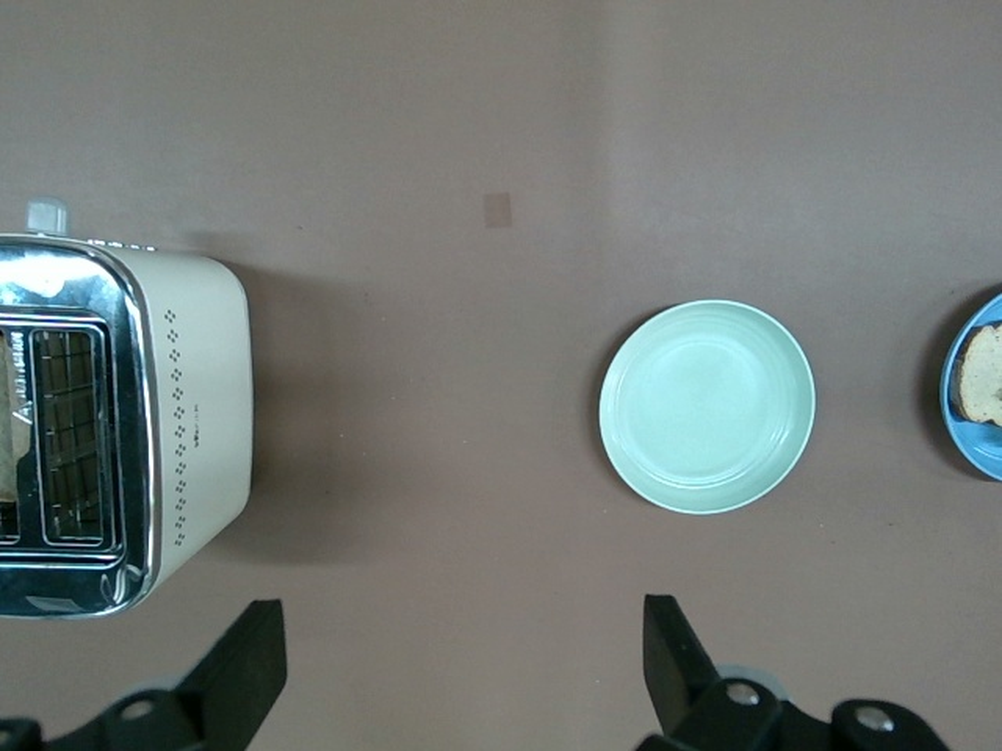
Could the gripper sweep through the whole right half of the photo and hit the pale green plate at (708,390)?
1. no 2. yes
2

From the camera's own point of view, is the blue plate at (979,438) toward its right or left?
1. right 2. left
1

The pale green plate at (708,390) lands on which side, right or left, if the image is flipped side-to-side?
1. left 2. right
1

